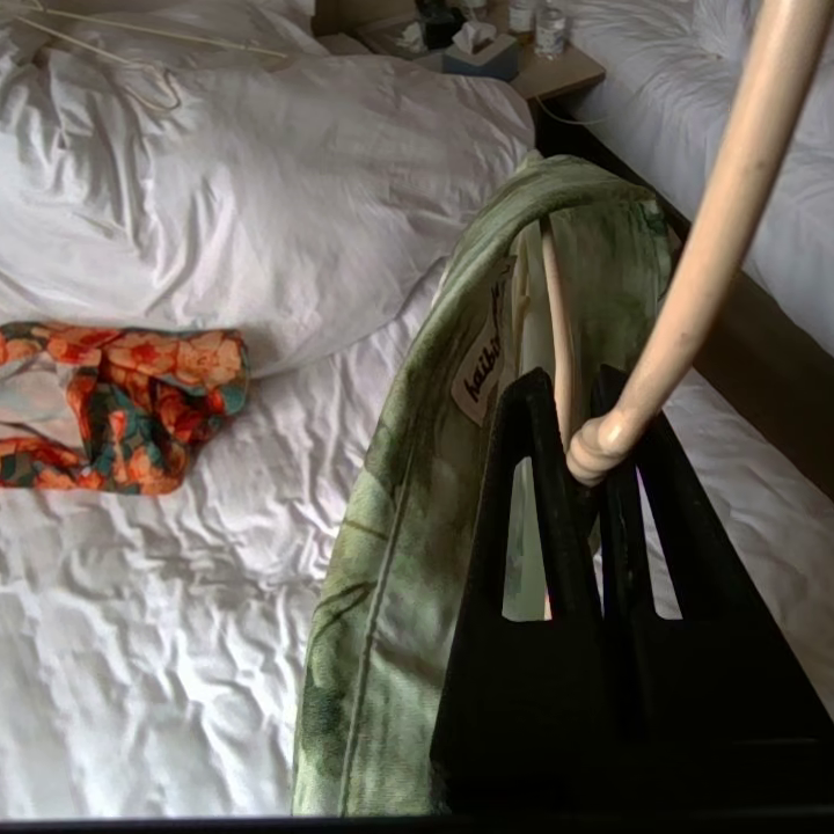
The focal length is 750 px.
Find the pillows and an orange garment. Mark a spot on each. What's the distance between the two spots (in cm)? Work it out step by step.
Pillows: pixel (150, 174), depth ≈ 97.9 cm
Orange garment: pixel (85, 407), depth ≈ 96.3 cm
Gap across the image ≈ 31.6 cm
Depth gap = 97.9 − 96.3 = 1.6 cm
Straight-line distance = √(gap across the image² + depth gap²) = √(31.6² + 1.6²) = 31.6 cm
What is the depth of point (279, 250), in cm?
105.9
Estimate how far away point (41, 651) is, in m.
0.885
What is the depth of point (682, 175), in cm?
171.8
